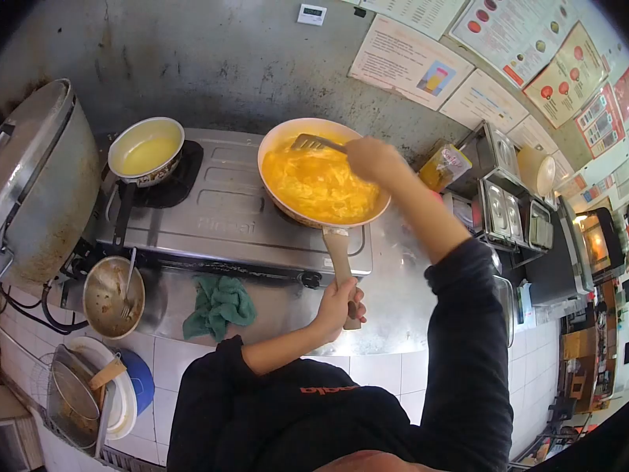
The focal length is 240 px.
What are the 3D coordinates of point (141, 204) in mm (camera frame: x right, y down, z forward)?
(-402, -79, 454)

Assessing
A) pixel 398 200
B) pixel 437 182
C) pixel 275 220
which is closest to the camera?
pixel 398 200

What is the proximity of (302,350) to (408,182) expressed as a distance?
0.285 m

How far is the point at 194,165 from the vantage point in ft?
1.721

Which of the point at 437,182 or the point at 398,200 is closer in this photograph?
the point at 398,200

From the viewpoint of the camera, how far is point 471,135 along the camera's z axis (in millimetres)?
659

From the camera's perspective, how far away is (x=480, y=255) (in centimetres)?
23.9

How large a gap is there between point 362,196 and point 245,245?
279 millimetres

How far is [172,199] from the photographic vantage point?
48.4 cm

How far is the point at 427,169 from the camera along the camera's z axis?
769 millimetres

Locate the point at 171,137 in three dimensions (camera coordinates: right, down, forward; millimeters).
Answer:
(-327, -232, 454)

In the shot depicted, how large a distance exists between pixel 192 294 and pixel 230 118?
0.536m

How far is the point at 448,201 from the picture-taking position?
2.589 feet

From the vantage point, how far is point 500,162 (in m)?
0.567

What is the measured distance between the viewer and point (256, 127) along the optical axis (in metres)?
0.715

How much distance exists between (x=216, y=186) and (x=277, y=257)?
22.0cm

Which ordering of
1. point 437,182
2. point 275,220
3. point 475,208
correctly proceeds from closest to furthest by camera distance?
point 275,220, point 475,208, point 437,182

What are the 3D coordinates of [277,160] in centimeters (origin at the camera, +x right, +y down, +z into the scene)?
(-8.0, -16.7, 51.2)

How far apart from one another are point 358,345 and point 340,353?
0.055 m

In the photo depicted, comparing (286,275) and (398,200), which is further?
(286,275)

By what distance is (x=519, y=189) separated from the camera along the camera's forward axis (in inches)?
31.32

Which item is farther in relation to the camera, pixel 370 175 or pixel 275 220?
pixel 275 220

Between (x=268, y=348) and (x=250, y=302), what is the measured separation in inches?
8.42
